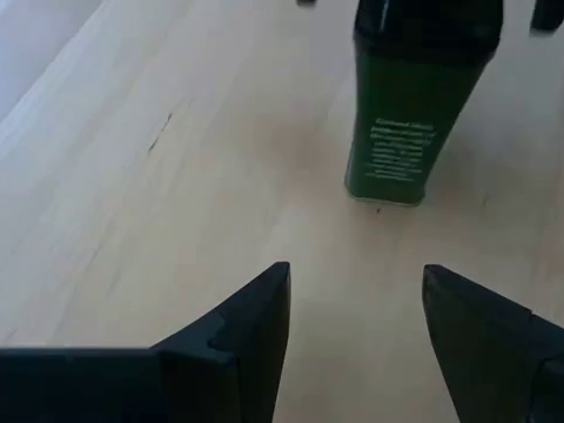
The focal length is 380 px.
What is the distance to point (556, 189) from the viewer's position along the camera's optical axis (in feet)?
0.47

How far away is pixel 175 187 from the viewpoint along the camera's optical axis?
0.16 metres

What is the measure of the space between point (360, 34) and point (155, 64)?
0.14m

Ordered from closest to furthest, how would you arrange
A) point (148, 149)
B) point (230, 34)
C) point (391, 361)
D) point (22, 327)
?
point (391, 361)
point (22, 327)
point (148, 149)
point (230, 34)

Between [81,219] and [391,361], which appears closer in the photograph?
[391,361]

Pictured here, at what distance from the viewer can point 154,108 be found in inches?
7.09

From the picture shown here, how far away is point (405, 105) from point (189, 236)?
9.7 centimetres

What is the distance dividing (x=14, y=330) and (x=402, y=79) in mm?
159

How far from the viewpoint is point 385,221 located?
0.15m

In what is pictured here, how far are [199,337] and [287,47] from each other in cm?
15.9

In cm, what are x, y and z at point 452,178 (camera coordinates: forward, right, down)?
(15.0, 7.0, -1.4)

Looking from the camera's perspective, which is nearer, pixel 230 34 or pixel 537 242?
pixel 537 242

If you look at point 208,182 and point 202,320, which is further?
point 208,182

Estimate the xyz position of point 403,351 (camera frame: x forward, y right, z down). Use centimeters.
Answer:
(12.7, 4.2, 4.8)

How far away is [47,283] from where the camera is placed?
0.15m

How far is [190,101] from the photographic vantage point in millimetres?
179

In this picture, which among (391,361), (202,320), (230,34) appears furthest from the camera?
(230,34)

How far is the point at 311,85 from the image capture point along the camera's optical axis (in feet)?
0.57

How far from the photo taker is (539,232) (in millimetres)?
137

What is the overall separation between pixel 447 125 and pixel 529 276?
7.4 centimetres

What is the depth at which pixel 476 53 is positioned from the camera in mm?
78

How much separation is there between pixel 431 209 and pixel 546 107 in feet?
0.24

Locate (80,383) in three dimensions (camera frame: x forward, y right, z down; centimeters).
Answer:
(3.7, -1.9, 1.6)
